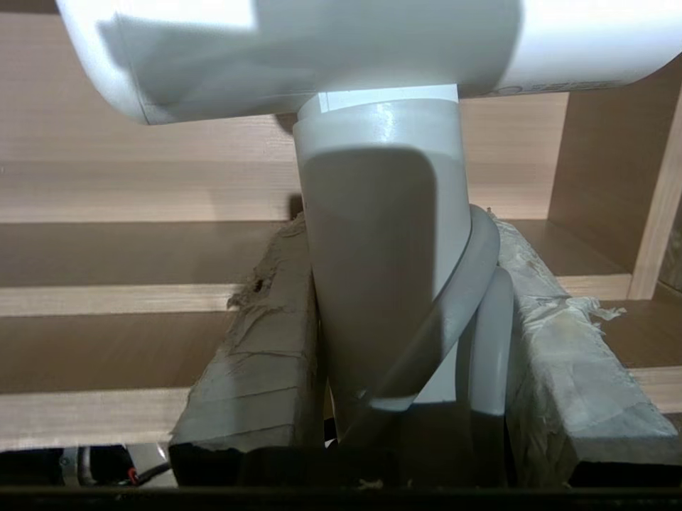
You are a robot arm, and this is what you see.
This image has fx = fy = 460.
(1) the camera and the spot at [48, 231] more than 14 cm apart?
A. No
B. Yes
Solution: B. Yes
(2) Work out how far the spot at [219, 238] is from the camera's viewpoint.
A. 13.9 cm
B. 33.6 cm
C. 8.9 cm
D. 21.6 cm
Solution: B. 33.6 cm
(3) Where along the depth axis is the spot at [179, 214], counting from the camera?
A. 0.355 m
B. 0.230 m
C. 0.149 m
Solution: A. 0.355 m
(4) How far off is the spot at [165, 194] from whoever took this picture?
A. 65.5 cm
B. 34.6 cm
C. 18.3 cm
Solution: B. 34.6 cm
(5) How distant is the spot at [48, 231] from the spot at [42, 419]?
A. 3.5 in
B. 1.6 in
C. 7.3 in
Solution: C. 7.3 in
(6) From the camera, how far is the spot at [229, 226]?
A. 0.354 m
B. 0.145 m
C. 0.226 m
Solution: A. 0.354 m
